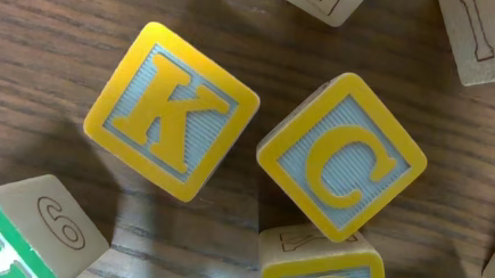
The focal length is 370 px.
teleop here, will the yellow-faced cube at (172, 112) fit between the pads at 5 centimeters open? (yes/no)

Yes.

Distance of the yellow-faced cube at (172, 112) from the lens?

8.2 centimeters.

